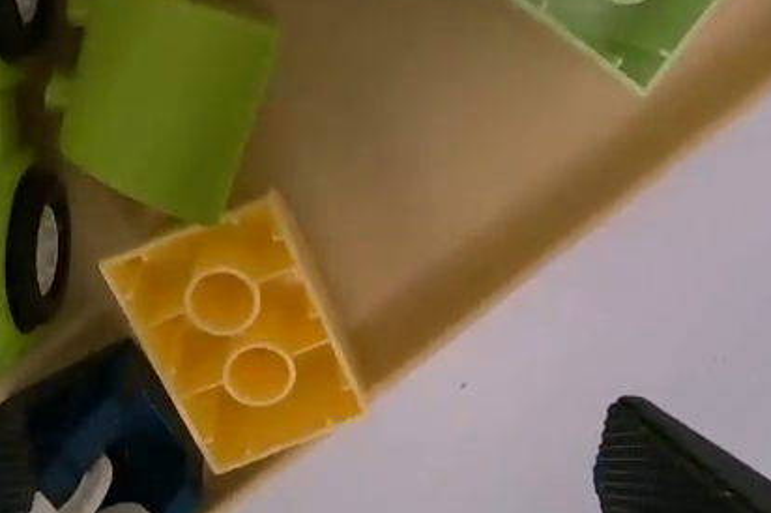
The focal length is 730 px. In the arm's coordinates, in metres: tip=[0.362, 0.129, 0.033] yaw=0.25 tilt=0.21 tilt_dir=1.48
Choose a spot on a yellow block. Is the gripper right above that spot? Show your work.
Yellow block: pixel (225, 304)
Going straight down, the gripper lands at: (301, 317)
Offset right in the picture ≈ -0.014 m
Offset up in the picture ≈ 0.002 m
Picture right, in the arm's axes = (cos(yaw), sin(yaw)) = (cos(0.25), sin(0.25)) = (0.969, 0.247)
Picture up, in the arm's axes = (-sin(yaw), cos(yaw)) = (-0.247, 0.969)
Move = offset right · picture right + offset up · picture up = -0.014 · (0.969, 0.247) + 0.002 · (-0.247, 0.969) = (-0.014, -0.002) m
New position = tip + move = (0.362, 0.129) + (-0.014, -0.002) = (0.348, 0.127) m
Length of the move = √((-0.014)² + (-0.002)²) = 0.014 m
Lined up (within 0.02 m)? 0.014 < 0.02, so yes
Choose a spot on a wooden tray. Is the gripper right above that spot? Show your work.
Wooden tray: pixel (440, 143)
Going straight down, the gripper lands at: (301, 317)
Offset right in the picture ≈ 0.029 m
Offset up in the picture ≈ 0.028 m
Picture right, in the arm's axes = (cos(yaw), sin(yaw)) = (cos(0.25), sin(0.25)) = (0.969, 0.247)
Picture up, in the arm's axes = (-sin(yaw), cos(yaw)) = (-0.247, 0.969)
Move = offset right · picture right + offset up · picture up = 0.029 · (0.969, 0.247) + 0.028 · (-0.247, 0.969) = (0.021, 0.034) m
New position = tip + move = (0.362, 0.129) + (0.021, 0.034) = (0.383, 0.163) m
Length of the move = √(0.021² + 0.034²) = 0.040 m
Lined up (within 0.02 m)? 0.040 ≥ 0.02, so no
